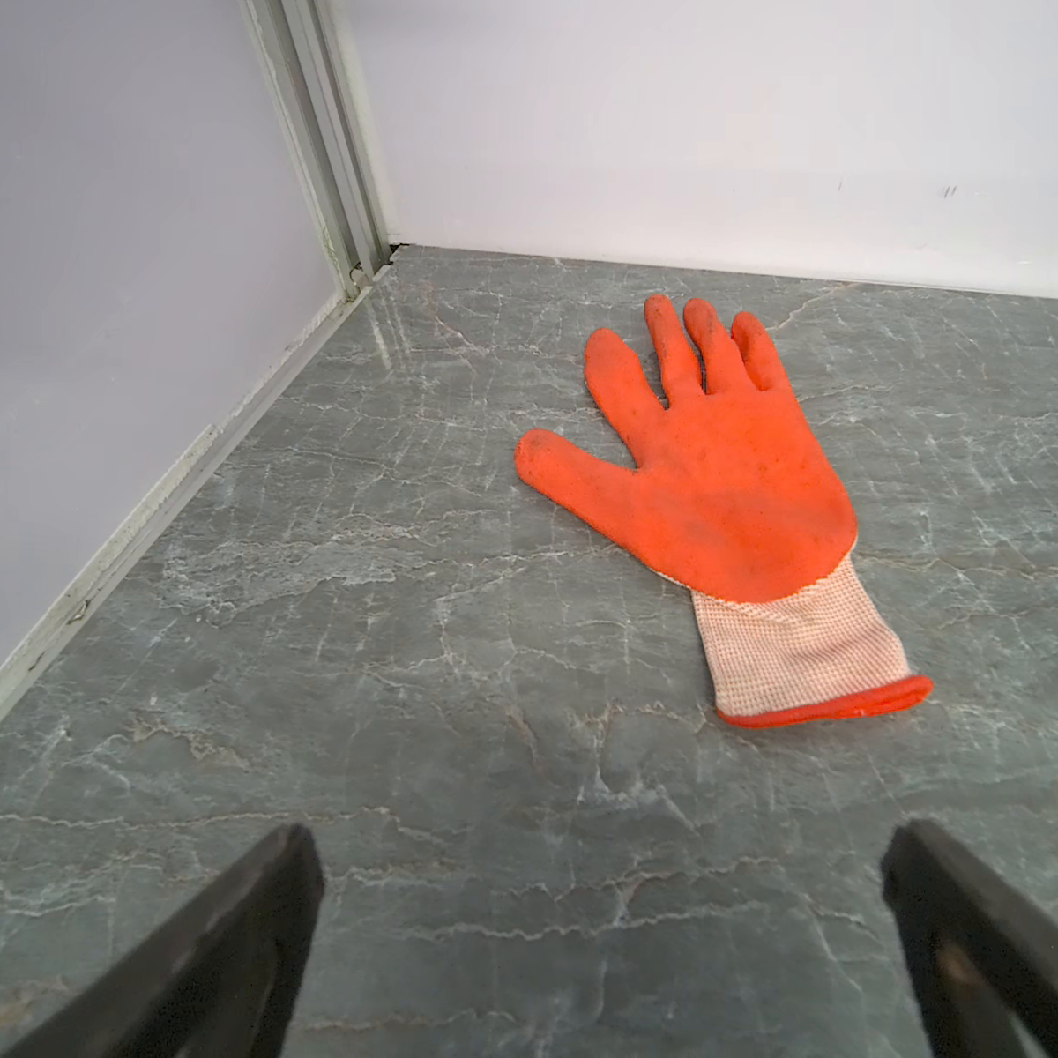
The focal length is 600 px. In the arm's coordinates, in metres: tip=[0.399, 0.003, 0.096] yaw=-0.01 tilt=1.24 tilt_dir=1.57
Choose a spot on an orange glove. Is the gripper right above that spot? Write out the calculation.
Orange glove: pixel (709, 478)
Where the gripper would land: (596, 964)
Error right in the picture ≈ 0.050 m
Error up in the picture ≈ 0.162 m
Picture right, in the arm's axes = (cos(yaw), sin(yaw)) = (cos(-0.01), sin(-0.01)) = (1.000, -0.010)
Picture up, in the arm's axes = (-sin(yaw), cos(yaw)) = (0.010, 1.000)
Move = error right * picture right + error up * picture up = 0.050 * (1.000, -0.010) + 0.162 * (0.010, 1.000) = (0.052, 0.162) m
Goal = tip + move = (0.399, 0.003) + (0.052, 0.162) = (0.451, 0.165) m
Distance to move = sqrt(0.052^2 + 0.162^2) = 0.170 m
Lined up (within 0.02 m)? 0.170 >= 0.02, so no
